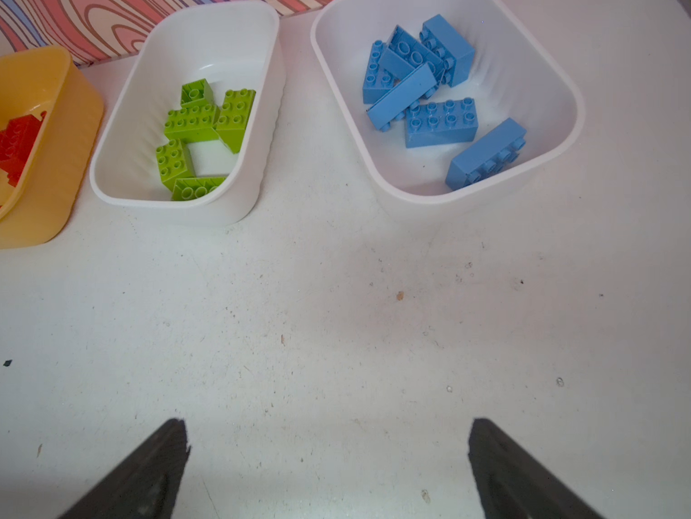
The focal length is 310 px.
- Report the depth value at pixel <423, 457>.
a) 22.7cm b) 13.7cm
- a
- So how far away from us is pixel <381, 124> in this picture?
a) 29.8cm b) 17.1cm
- a
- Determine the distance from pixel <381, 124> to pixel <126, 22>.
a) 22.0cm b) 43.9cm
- b
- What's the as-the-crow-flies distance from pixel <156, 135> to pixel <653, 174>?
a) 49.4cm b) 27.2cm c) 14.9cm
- a
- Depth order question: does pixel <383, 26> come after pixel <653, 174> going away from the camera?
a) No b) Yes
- b
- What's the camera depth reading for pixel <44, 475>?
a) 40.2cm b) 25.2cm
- b
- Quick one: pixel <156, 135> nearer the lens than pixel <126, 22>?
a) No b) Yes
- b
